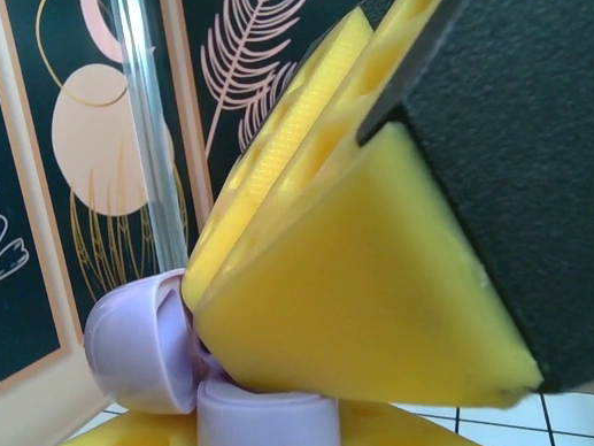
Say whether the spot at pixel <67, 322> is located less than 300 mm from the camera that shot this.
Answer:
No
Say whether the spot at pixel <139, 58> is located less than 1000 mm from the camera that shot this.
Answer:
Yes
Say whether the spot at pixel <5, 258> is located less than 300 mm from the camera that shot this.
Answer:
No
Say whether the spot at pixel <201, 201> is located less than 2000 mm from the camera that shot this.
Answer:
Yes
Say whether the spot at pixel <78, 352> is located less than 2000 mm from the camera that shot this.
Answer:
Yes
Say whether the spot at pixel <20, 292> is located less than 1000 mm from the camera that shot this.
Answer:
Yes
